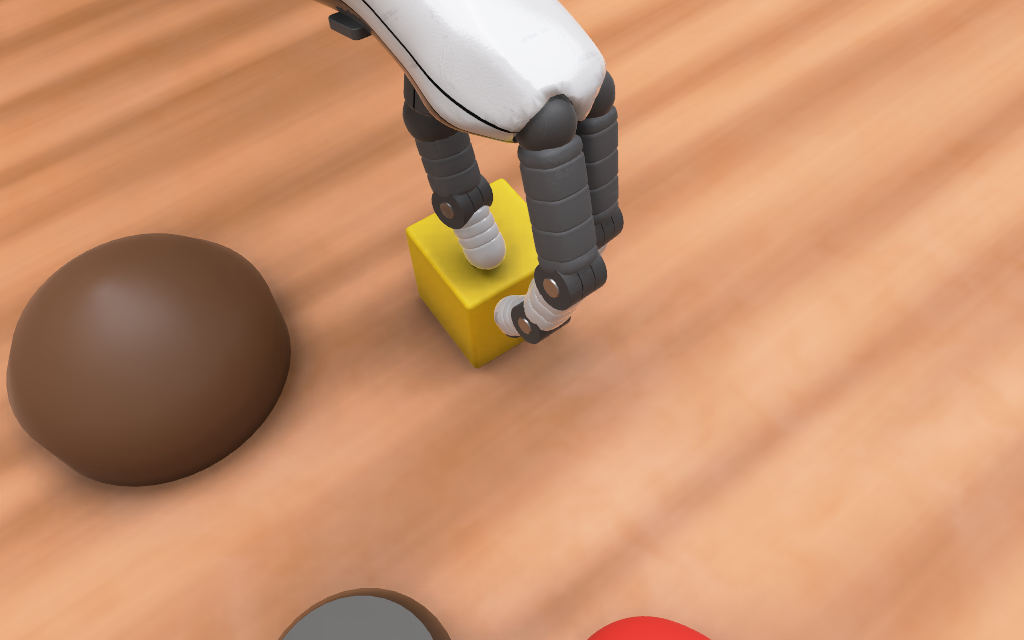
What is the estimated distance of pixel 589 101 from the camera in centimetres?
21.5

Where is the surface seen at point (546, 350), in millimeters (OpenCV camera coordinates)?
(15, 14, 349)

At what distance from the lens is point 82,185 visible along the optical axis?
41.1 centimetres

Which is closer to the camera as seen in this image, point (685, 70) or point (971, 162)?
point (971, 162)

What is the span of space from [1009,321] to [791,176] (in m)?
0.12

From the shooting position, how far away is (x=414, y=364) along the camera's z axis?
1.139 ft

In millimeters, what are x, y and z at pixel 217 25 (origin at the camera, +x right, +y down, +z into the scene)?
(-181, -181, 480)

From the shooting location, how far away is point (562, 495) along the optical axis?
0.31 m

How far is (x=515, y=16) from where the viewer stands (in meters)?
0.21

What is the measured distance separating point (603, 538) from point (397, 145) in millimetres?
235

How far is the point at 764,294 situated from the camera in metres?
0.36

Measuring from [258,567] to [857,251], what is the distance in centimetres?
30.2

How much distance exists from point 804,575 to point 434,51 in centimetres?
22.9

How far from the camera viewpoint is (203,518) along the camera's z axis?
311 millimetres

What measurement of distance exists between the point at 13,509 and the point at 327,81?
27.0 cm

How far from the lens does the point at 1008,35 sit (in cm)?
45.7

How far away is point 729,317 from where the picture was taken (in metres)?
0.36

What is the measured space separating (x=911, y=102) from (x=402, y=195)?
28.2 centimetres

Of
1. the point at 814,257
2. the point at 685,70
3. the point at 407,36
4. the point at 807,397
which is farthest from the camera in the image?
the point at 685,70

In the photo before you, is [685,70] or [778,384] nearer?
[778,384]

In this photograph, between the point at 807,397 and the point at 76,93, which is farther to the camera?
the point at 76,93

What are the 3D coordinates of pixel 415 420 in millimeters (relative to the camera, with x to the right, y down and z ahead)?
(-41, 43, 332)

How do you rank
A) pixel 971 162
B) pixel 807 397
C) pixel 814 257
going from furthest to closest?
1. pixel 971 162
2. pixel 814 257
3. pixel 807 397
